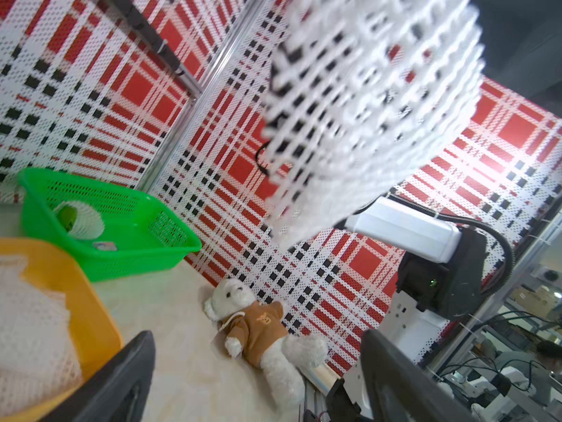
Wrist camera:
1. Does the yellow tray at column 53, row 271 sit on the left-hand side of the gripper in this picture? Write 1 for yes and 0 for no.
1
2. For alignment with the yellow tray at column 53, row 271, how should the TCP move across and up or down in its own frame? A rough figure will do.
Left: 13 inches, then down: 7 inches.
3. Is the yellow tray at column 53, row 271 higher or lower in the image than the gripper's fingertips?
Higher.
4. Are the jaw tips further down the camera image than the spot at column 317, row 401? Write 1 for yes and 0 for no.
0.
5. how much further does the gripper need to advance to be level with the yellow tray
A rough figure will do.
About 9 inches.
